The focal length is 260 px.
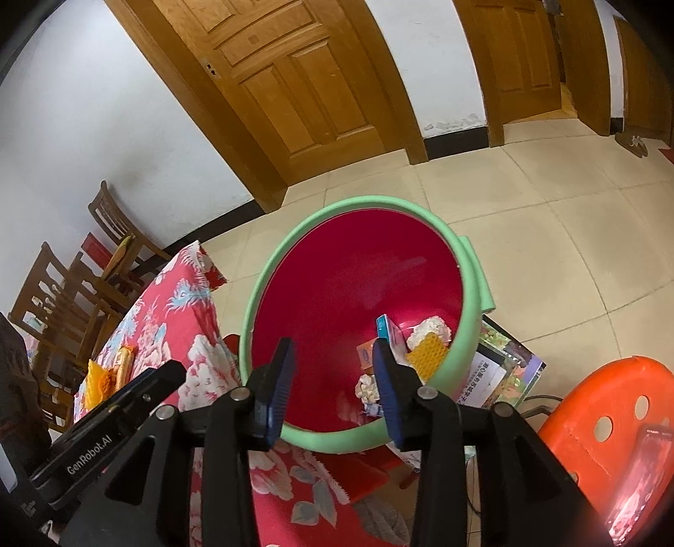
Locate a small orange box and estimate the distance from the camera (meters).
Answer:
(365, 356), 0.401 meters

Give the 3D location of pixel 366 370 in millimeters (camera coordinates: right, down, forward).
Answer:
(49, 144, 390)

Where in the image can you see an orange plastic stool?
(607, 421)

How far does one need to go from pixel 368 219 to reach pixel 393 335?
0.187 m

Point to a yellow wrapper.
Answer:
[95,385]

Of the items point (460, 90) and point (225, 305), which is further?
point (225, 305)

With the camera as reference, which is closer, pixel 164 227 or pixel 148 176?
pixel 148 176

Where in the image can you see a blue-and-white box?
(390, 333)

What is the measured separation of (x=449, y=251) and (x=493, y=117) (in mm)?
1202

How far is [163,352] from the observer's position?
266 millimetres

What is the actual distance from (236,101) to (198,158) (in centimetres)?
38.9

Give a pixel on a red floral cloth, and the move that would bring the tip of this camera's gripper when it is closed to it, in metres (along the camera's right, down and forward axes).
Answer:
(169, 320), offset (-0.229, 0.020, 0.172)

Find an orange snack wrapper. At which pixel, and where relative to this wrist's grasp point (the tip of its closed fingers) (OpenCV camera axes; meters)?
[124, 364], offset (-0.314, 0.091, 0.146)

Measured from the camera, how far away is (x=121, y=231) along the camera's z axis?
1.465 m

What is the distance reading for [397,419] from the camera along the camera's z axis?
7.1 centimetres

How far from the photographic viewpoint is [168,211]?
1.498 m

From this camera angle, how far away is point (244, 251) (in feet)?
4.618

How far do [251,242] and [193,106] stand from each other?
84.1cm

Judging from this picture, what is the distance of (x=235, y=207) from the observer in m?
1.498

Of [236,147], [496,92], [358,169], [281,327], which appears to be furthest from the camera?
[358,169]

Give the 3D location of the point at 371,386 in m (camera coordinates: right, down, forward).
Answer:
(0.057, 0.167, 0.376)

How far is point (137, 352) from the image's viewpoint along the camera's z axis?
301 millimetres

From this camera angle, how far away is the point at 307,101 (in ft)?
3.709
